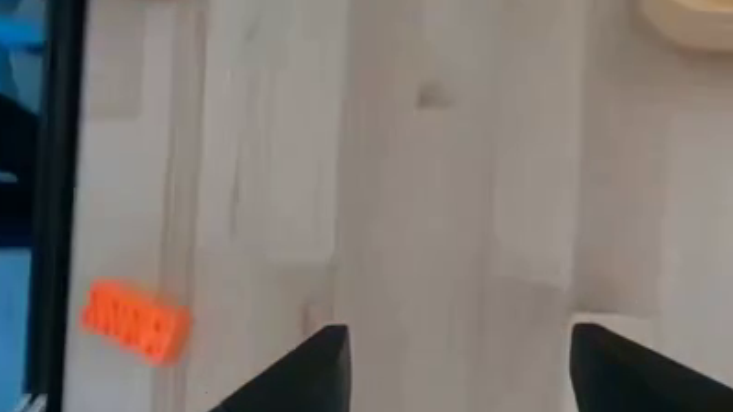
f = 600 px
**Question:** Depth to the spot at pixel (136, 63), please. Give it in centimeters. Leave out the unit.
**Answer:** 43

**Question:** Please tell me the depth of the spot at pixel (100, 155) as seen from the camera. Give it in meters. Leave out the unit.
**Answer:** 0.43

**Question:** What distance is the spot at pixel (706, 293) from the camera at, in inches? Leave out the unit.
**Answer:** 12

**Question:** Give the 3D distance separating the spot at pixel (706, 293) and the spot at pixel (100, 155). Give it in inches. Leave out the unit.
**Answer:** 16

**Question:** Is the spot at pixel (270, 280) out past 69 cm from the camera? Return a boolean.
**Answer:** false

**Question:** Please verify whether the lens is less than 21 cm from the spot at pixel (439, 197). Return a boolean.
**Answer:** false

